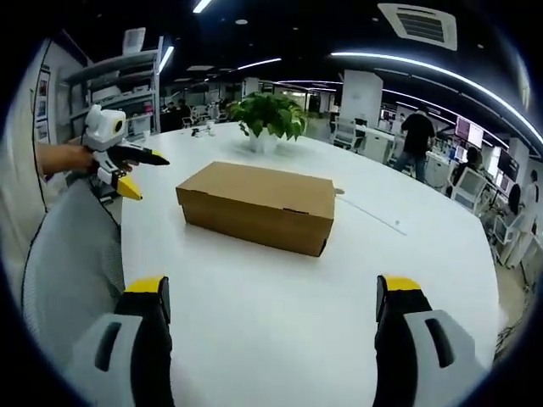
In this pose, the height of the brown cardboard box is 3.6 inches.
